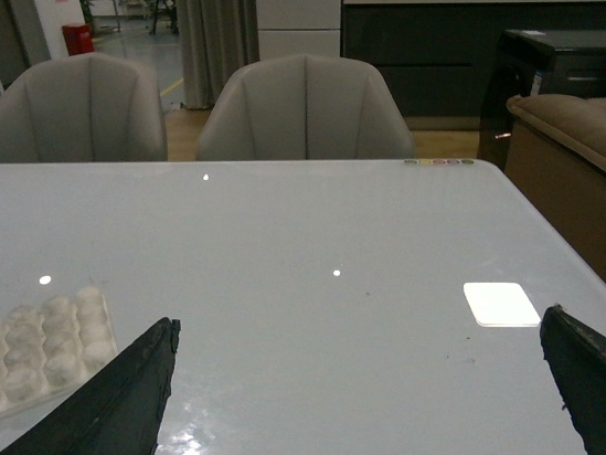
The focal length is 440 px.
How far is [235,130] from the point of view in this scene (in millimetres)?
975

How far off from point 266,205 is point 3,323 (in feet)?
1.304

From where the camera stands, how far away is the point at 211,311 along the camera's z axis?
50.3 centimetres

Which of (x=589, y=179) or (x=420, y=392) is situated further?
(x=589, y=179)

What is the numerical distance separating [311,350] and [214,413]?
0.375 feet

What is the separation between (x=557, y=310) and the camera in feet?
0.315

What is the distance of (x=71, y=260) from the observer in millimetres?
600

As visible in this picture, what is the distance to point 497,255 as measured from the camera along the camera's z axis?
0.596 meters

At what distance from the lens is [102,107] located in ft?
3.359

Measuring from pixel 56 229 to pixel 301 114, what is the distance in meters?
0.566

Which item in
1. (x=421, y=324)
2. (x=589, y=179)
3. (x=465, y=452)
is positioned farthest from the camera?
(x=589, y=179)

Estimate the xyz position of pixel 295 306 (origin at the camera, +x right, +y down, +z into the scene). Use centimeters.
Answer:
(-0.9, 9.1, 51.2)

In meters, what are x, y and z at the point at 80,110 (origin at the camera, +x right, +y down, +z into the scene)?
(-0.529, -0.277, 1.034)

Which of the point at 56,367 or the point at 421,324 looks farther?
the point at 421,324

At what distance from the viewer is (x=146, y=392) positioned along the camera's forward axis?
0.085 metres

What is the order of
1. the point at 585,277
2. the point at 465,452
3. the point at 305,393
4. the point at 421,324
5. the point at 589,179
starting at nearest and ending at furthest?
1. the point at 465,452
2. the point at 305,393
3. the point at 421,324
4. the point at 585,277
5. the point at 589,179

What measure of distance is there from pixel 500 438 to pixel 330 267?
0.277 metres

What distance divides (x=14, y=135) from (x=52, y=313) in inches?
30.04

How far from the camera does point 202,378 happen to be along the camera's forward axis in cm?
42.0

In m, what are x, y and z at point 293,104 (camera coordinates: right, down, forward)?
(-0.023, -0.281, 1.001)

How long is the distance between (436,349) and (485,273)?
16.2 cm

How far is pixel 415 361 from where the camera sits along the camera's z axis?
0.436m

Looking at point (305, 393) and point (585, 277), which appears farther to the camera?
point (585, 277)
